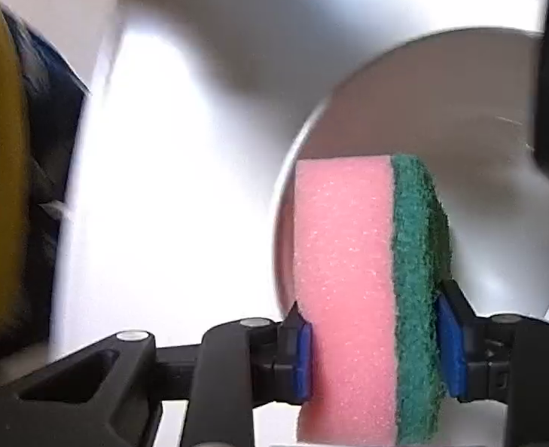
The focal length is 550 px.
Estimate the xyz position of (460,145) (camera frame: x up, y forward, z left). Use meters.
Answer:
(0.033, 0.229, -0.079)

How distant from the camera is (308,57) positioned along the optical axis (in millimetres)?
239

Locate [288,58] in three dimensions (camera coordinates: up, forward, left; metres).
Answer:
(0.072, 0.240, -0.005)

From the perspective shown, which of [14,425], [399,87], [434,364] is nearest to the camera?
[14,425]

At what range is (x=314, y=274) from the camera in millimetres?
122

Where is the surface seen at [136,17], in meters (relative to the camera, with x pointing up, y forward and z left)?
(0.094, 0.248, 0.068)

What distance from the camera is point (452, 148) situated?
0.230 meters

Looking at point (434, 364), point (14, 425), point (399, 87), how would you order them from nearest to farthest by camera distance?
1. point (14, 425)
2. point (434, 364)
3. point (399, 87)

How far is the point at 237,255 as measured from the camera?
0.239 m

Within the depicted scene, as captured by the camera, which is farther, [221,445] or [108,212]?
[108,212]

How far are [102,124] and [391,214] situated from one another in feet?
0.556

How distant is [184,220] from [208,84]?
6.0cm

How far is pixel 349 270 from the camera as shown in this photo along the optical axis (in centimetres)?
12.0

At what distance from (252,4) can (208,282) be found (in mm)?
125

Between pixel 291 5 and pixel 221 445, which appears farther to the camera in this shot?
pixel 291 5

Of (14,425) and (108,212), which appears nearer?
(14,425)

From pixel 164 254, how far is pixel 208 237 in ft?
0.070

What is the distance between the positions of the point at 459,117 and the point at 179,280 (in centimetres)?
13.9

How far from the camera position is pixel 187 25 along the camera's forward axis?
0.805 feet

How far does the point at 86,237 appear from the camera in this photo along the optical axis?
0.808 feet

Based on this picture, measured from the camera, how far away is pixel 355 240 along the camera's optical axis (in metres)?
0.122

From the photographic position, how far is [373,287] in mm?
117

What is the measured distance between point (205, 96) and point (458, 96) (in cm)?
10.9
